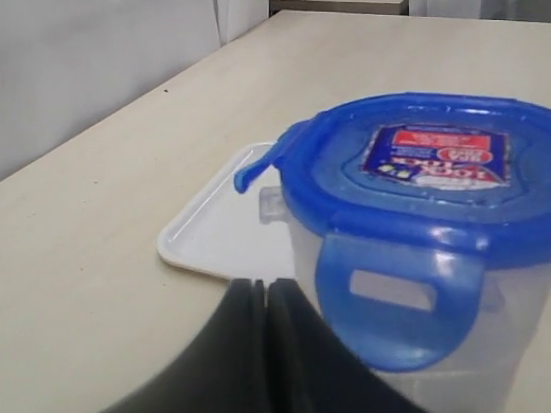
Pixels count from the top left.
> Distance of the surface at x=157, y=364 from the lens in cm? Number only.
30.4
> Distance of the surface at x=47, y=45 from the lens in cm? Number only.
53.1
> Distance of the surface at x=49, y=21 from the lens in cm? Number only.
52.7
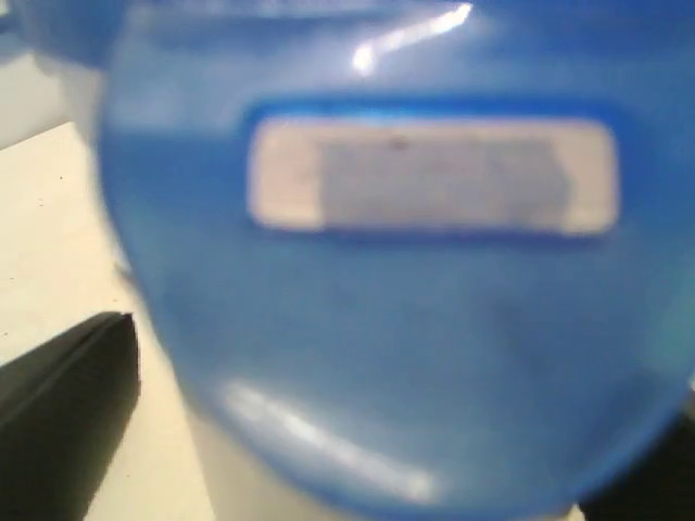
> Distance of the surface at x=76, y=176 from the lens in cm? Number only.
40.8
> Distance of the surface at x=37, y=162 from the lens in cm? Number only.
43.2
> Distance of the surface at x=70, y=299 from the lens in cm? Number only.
28.1
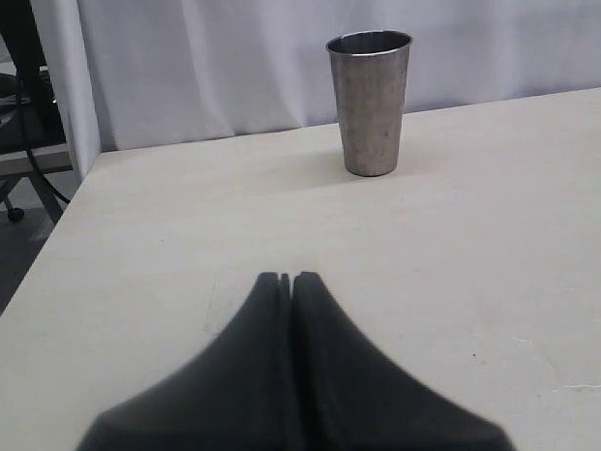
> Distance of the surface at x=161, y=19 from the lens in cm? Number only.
58.2
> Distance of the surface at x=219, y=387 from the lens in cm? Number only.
6.7
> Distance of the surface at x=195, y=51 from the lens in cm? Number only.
60.7
